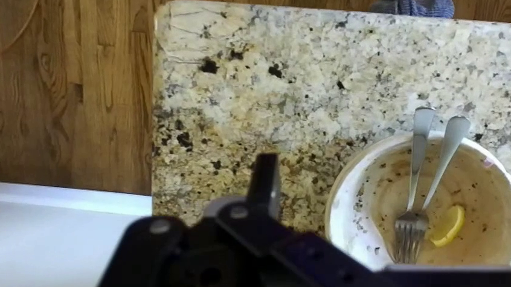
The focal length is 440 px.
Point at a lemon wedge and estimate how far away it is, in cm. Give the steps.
Position in the image: (445, 229)
Edge pixels: (434, 243), (463, 208)
Span in pixels = √((463 − 434)² + (243 − 208)²) = 45 px
Real span ≈ 5.6 cm
Distance = focal length × real span ÷ span in pixels = 440 × 5.6 ÷ 45 = 54.8 cm
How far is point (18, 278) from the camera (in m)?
1.083
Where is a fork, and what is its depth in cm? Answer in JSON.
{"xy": [410, 225], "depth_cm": 52.4}
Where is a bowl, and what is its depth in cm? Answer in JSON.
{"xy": [477, 186], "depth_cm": 50.3}
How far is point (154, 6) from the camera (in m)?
1.440
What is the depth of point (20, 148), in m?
1.601
